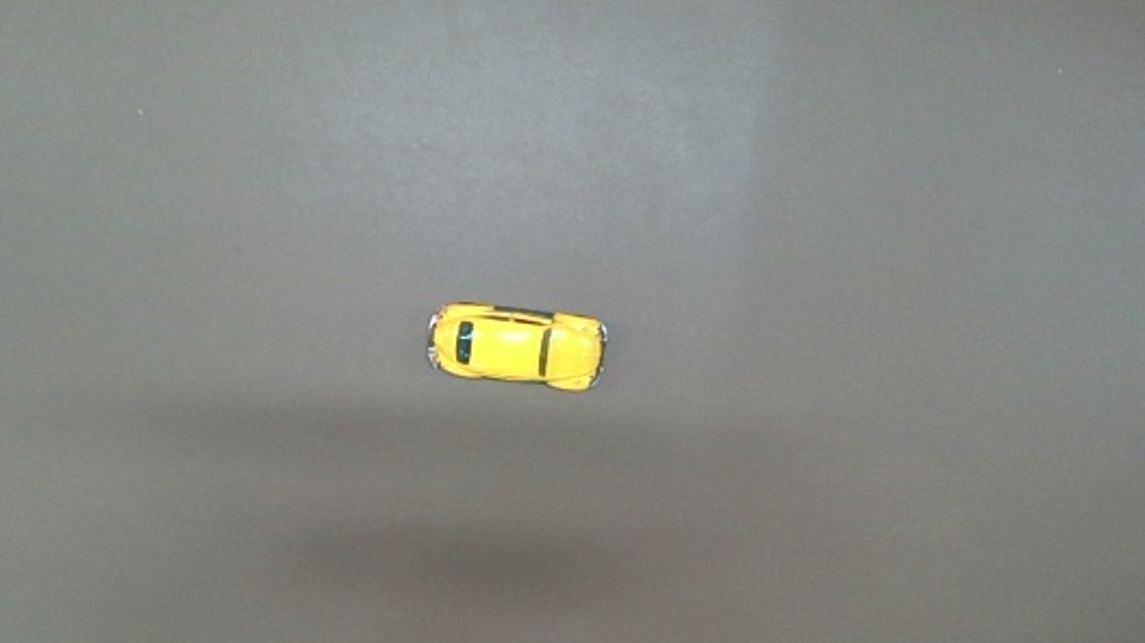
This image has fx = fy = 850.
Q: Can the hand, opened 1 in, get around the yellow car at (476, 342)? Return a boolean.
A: False
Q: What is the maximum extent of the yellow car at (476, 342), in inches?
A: 4.3
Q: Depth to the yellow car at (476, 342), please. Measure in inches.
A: 20.3
